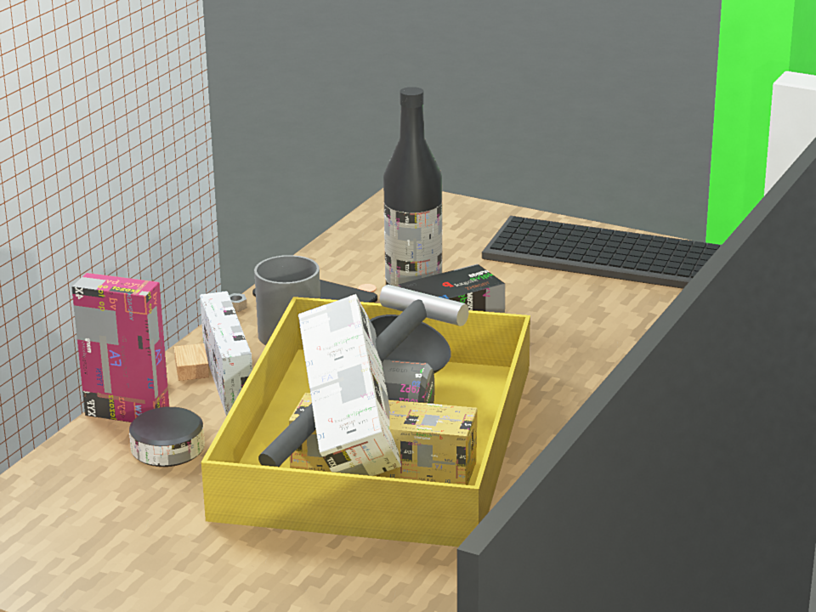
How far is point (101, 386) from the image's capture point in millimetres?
2189

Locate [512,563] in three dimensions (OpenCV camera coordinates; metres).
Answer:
(0.091, 0.224, 1.606)

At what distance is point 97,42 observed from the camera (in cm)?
266.3

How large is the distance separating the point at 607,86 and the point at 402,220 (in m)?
3.45

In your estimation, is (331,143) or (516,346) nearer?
(516,346)

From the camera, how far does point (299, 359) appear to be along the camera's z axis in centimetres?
233.1

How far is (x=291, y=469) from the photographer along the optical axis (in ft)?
6.44

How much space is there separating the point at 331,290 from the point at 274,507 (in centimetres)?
56.1

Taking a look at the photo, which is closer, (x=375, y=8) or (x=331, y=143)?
(x=331, y=143)

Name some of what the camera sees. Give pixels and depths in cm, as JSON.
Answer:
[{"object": "hammer", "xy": [384, 345], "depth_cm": 213.3}, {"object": "can", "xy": [167, 436], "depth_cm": 210.3}]

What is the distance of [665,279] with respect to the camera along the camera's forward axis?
2502 millimetres

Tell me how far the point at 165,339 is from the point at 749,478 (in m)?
1.07

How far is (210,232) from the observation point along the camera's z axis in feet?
9.99

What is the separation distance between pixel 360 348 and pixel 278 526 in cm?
22.0

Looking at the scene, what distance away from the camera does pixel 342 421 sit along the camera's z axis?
200.0 centimetres

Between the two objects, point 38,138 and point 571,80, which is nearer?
point 38,138

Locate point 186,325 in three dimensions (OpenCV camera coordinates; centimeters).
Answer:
(-36.3, 3.1, 303.7)

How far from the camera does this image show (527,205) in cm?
492.0
